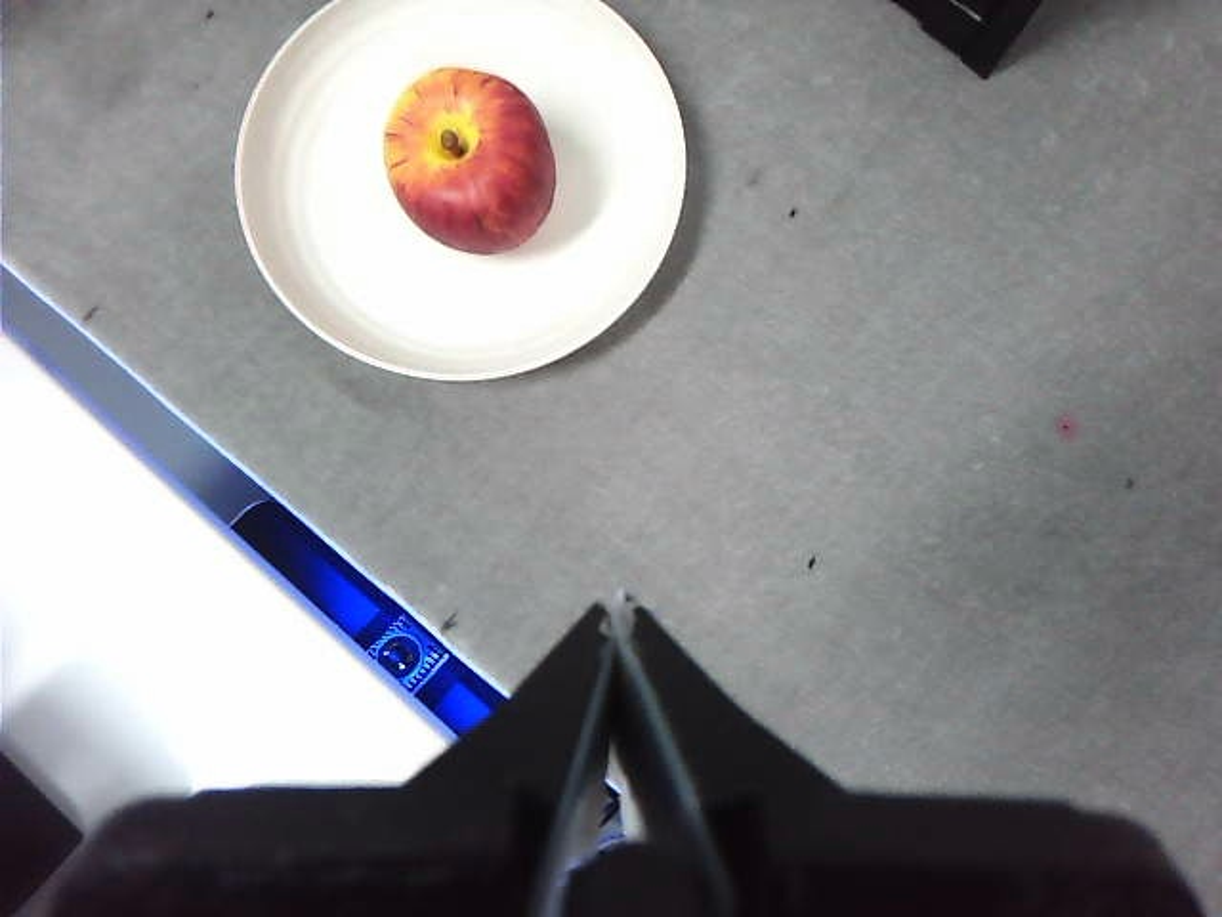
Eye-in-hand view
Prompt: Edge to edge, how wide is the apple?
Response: Around 7 cm

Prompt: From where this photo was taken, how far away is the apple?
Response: Around 34 cm

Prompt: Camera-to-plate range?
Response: Around 40 cm

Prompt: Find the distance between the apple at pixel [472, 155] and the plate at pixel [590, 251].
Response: Around 8 cm

